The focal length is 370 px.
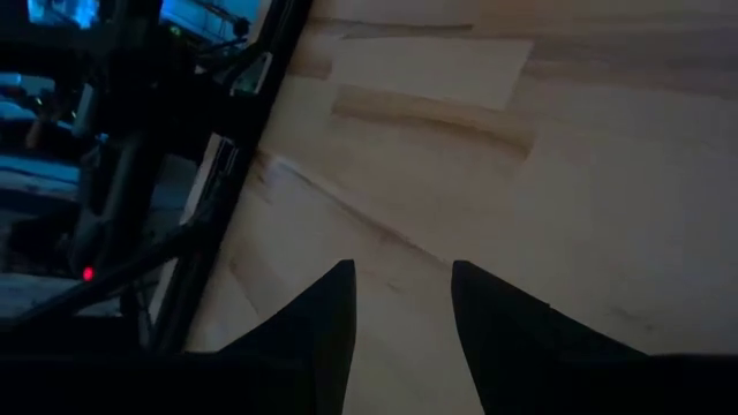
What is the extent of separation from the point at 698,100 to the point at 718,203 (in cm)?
4.3

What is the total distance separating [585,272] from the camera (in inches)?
6.44

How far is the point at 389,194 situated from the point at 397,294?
0.231 ft

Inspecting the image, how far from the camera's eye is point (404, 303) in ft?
0.764

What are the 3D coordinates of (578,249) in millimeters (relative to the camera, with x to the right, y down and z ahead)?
(93, 18, 168)

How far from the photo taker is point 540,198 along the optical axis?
186mm

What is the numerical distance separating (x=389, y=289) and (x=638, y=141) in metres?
0.157

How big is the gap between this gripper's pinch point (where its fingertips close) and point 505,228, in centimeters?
10.5

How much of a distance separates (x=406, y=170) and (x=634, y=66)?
5.38 inches

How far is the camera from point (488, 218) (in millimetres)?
204

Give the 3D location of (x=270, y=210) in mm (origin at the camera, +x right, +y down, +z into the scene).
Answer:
(-105, 0, 390)

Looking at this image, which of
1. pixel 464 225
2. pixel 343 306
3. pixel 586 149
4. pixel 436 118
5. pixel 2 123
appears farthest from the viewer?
pixel 2 123

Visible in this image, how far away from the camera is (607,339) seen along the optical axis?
0.199 ft

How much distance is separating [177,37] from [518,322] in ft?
1.455

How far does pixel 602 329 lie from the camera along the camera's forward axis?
0.154 metres

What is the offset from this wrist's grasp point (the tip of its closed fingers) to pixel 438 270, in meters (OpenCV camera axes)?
(0.029, 0.017, 0.111)

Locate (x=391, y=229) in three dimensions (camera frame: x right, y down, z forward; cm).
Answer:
(1.3, 1.4, 25.6)

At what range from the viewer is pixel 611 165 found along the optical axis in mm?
166

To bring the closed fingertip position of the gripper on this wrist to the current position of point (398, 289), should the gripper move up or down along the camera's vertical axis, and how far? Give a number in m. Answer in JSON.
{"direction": "down", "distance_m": 0.032}

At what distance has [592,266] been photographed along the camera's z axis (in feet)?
0.532

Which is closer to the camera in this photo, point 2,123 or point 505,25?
point 505,25

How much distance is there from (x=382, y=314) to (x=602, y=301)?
5.10 inches

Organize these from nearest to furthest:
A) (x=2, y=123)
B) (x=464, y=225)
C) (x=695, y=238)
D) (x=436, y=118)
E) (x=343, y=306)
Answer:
(x=343, y=306)
(x=695, y=238)
(x=464, y=225)
(x=436, y=118)
(x=2, y=123)

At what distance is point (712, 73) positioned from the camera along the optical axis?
0.482ft

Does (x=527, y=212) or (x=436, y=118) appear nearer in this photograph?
(x=527, y=212)

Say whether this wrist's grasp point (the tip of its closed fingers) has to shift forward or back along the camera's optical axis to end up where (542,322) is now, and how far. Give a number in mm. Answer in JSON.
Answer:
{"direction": "back", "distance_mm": 42}

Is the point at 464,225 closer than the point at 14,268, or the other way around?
the point at 464,225
